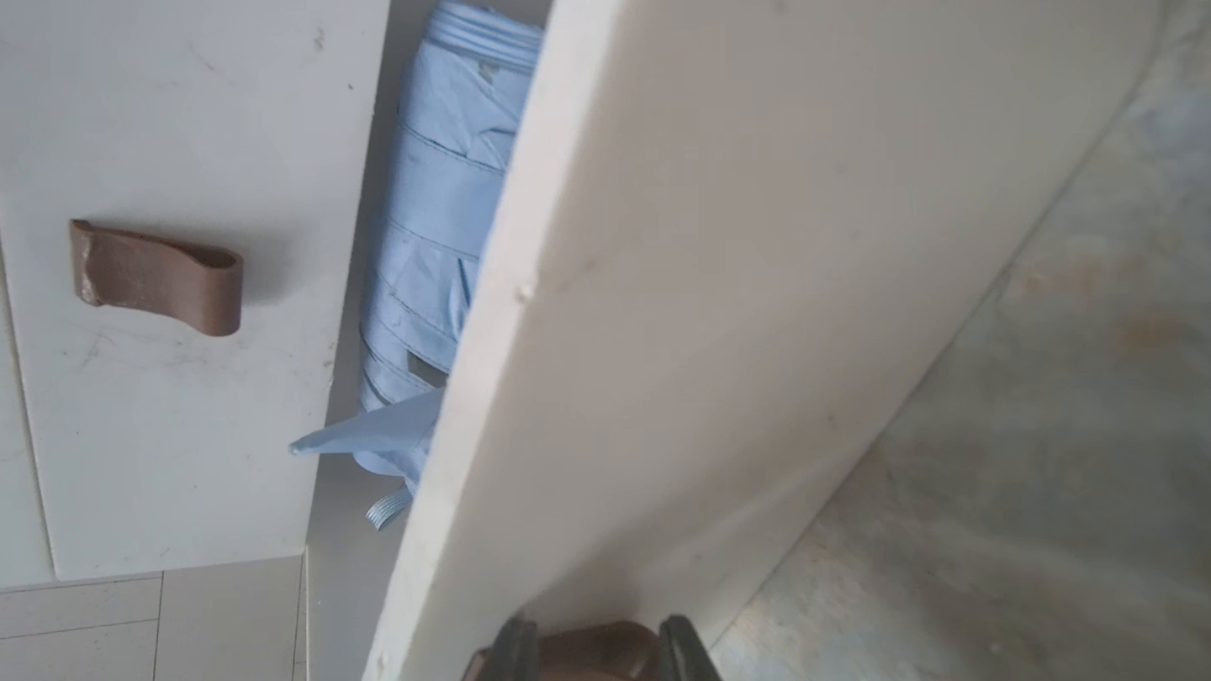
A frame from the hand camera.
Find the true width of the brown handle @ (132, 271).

1.9 cm

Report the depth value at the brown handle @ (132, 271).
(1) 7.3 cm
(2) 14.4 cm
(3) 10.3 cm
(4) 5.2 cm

2

